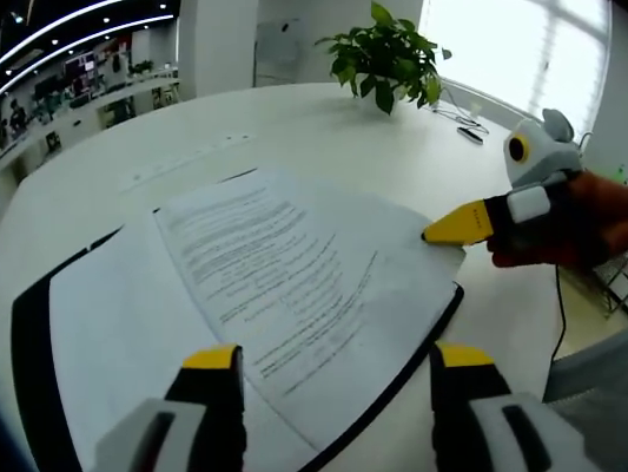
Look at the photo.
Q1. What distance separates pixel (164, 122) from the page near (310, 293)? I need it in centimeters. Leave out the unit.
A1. 70.1

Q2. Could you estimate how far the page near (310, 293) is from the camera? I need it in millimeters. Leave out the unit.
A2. 198

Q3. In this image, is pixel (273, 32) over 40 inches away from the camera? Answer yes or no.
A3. yes

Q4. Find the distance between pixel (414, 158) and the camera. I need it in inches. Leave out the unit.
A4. 17.8

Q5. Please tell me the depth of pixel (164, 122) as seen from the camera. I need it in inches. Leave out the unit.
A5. 23.0

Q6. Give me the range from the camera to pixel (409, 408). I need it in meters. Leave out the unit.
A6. 0.136

